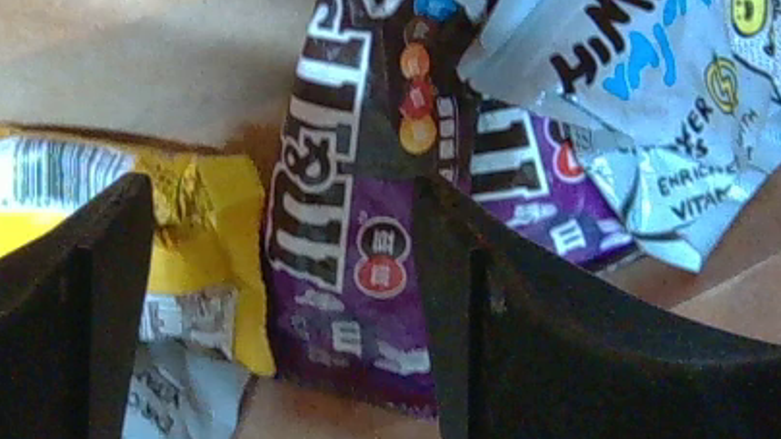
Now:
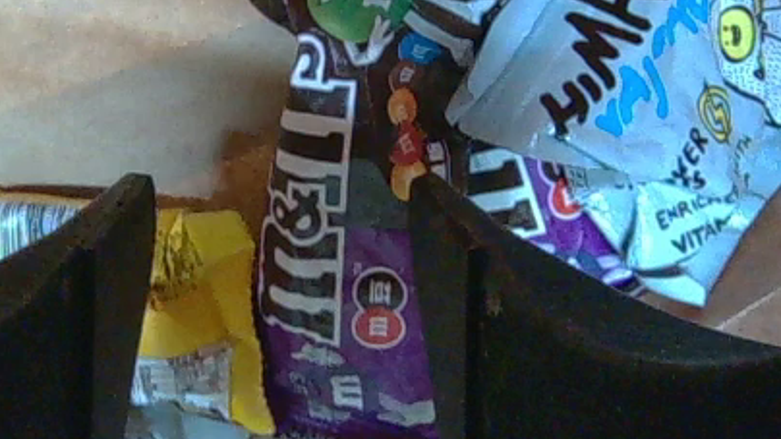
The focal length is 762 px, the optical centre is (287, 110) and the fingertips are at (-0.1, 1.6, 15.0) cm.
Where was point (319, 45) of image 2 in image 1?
out of view
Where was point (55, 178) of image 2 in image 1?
[75, 119]
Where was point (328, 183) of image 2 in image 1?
[339, 131]
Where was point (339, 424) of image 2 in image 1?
[337, 369]
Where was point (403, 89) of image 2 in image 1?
[416, 44]
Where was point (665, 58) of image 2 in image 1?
[676, 27]
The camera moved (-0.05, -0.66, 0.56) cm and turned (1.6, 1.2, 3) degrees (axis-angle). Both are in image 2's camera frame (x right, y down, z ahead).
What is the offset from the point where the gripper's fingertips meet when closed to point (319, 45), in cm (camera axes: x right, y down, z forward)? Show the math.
Match in image 1: out of view, so can't triangulate
Depth ≈ 16.3 cm
Right of the camera = (x - centre x) · depth / focal length = (319 - 287) · 16.3 / 762 = 0.7 cm
Down from the camera = (y - centre y) · depth / focal length = (45 - 110) · 16.3 / 762 = -1.4 cm
From the fingertips = (right, down, depth) - fingertips = (0.7, -1.4, 16.3) - (-0.1, 1.6, 15.0) = (0.8, -3.0, 1.3) cm
Between the fingers? no
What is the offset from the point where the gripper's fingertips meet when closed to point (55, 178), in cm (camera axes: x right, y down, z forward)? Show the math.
Match in image 1: (75, 119)
Lens distortion: small
Corrected for the turn = (75, 119) rotated by (-1.6, -1.2, -3) degrees = (59, 152)
Disparity in y = 152 - 178 = -26 px
Pixels from centre = 152 - 110 = 42 px
Depth = (focal length · move down - pixels from centre · move ahead) / disparity = (762 · (-0.66) - 42 · 0.56) / (-26) = (-502.92 - 23.52) / (-26) = -526.44 / (-26) = 20.2 cm
Right of the camera = (x - centre x) · depth / focal length = (55 - 287) · 20.2 / 762 = -6.2 cm
Down from the camera = (y - centre y) · depth / focal length = (178 - 110) · 20.2 / 762 = 1.8 cm
From the fingertips = (right, down, depth) - fingertips = (-6.2, 1.8, 20.2) - (-0.1, 1.6, 15.0) = (-6.1, 0.2, 5.2) cm
Between the fingers? no
